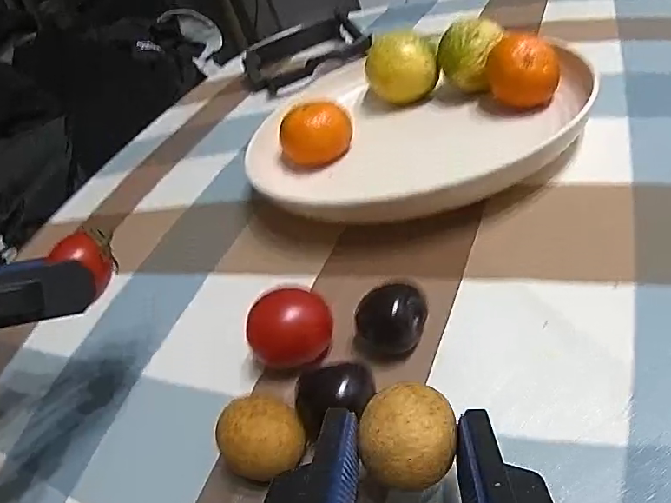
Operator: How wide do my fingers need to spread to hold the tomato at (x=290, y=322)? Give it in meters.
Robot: approx. 0.031 m
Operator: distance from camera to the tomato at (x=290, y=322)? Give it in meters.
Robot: approx. 0.177 m
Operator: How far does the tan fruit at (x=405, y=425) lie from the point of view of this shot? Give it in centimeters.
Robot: approx. 11.8 cm
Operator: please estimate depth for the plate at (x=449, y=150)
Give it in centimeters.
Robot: approx. 27.2 cm
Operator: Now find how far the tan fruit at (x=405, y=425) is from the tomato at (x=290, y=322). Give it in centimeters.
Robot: approx. 7.4 cm
